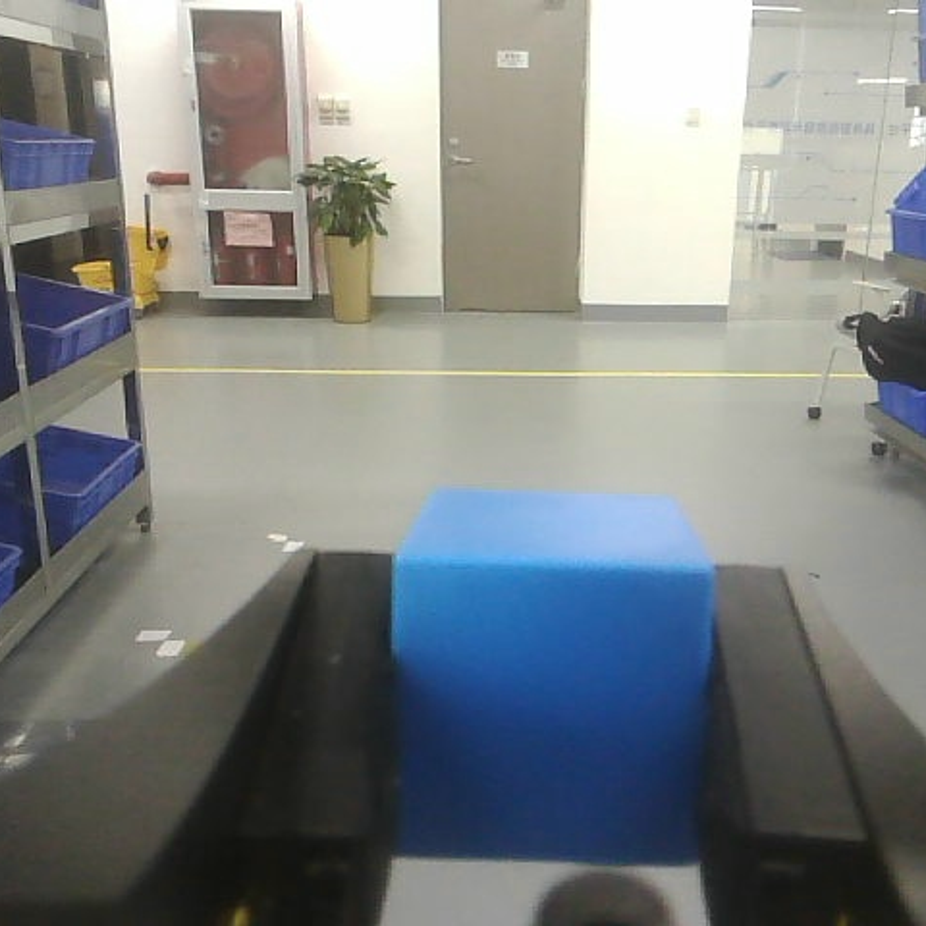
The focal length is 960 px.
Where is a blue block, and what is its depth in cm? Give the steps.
Pixel: (554, 612)
Endpoints: (544, 859), (557, 494)
Span in the image = √((557 - 544)² + (859 - 494)²) = 365 px
Actual span ≈ 3.9 cm
Distance = focal length · actual span / span in the image = 960 · 3.9 / 365 = 10.3 cm
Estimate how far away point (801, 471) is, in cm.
316.1
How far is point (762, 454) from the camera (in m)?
3.334
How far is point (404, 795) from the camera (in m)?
0.098
